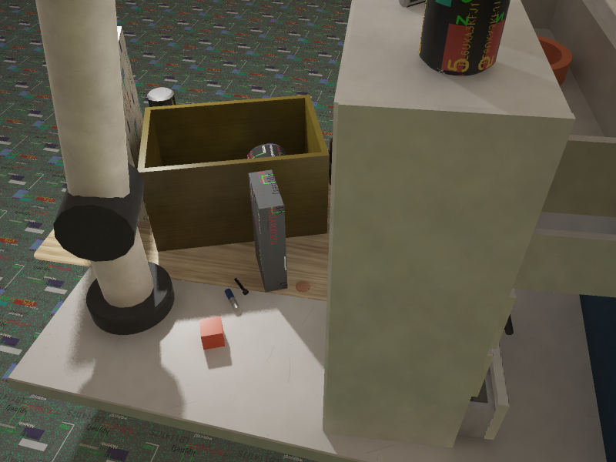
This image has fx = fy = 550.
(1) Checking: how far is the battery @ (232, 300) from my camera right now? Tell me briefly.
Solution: 858 millimeters or so.
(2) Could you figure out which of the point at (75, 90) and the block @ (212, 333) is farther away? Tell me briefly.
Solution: Probably the block @ (212, 333).
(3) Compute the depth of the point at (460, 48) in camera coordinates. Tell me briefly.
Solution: I'd estimate 400 millimeters.
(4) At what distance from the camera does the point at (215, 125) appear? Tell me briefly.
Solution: The point at (215, 125) sits about 1018 millimeters away.
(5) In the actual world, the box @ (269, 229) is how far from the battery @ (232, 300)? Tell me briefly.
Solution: Straight line: 142 millimeters.
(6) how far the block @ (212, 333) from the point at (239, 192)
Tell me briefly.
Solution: roughly 237 millimeters
